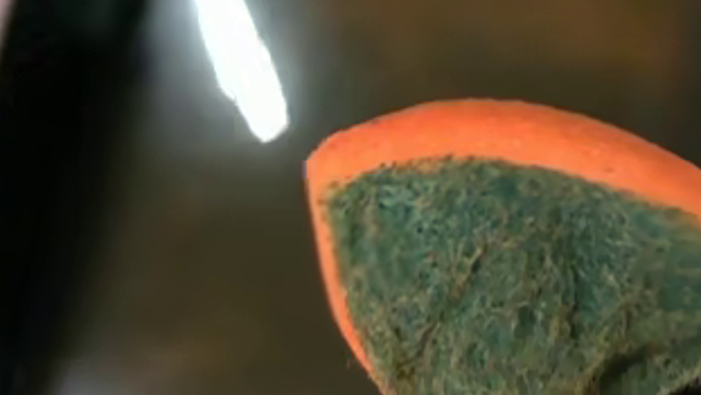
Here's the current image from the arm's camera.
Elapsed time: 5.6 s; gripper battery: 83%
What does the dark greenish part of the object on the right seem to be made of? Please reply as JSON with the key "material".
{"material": "coarse, matted fibres, like a scouring pad"}
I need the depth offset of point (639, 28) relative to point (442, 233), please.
by 0.108 metres
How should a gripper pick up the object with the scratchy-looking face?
Gently, by its smoother outer edge.
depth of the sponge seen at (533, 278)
I'd say 0.071 metres.
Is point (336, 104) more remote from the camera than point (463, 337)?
Yes.
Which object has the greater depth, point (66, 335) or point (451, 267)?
Point (66, 335) is farther.
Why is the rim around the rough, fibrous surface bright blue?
The rim is actually orange, not blue.
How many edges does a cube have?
Twelve edges
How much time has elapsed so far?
5.6 s
